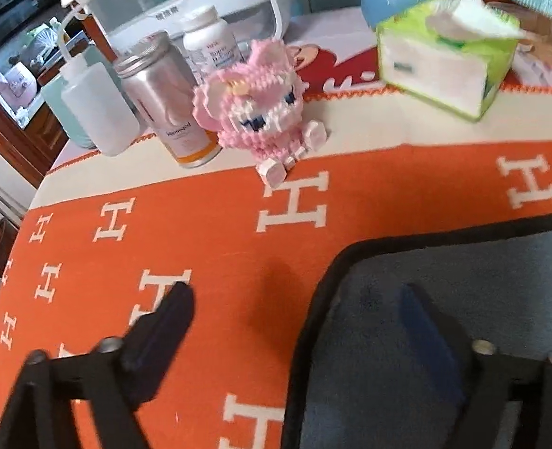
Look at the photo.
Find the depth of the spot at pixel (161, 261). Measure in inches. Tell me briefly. Depth: 8.0 inches.
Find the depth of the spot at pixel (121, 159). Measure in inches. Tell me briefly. Depth: 11.7 inches.
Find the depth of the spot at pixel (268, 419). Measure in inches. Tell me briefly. Depth: 5.1 inches.
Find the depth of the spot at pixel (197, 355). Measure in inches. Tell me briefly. Depth: 6.3 inches.
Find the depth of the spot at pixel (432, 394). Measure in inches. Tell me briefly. Depth: 4.1 inches.
